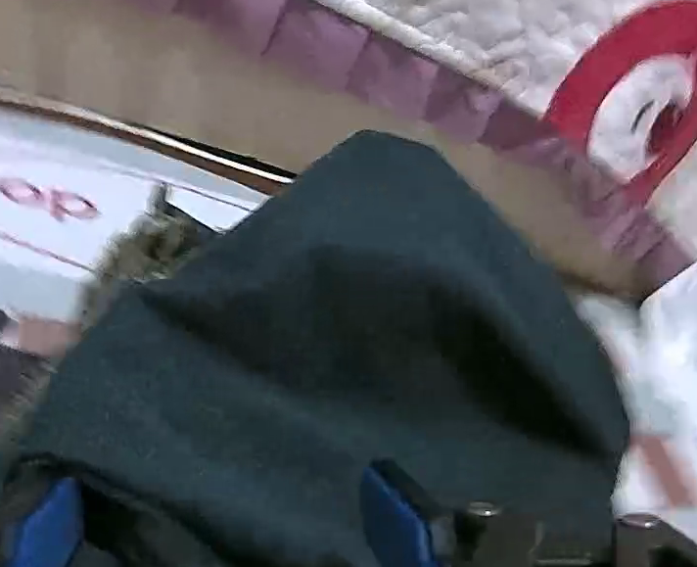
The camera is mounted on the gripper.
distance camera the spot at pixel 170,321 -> 16.9 cm
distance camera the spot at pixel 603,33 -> 47.3 cm
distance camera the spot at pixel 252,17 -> 41.0 cm
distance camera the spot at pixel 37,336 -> 27.7 cm
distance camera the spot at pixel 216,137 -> 45.6 cm
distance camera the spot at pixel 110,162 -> 40.5 cm
